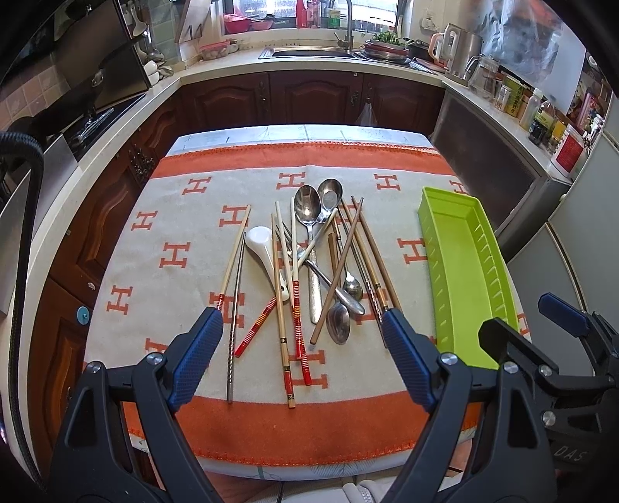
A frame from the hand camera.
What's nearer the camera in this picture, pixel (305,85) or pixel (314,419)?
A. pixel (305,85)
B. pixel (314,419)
B. pixel (314,419)

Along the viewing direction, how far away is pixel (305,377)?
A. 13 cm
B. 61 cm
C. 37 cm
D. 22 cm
D. 22 cm

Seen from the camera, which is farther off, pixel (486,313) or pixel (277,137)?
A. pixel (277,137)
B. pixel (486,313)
A. pixel (277,137)

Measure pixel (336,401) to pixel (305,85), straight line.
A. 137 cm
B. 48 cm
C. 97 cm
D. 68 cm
C. 97 cm

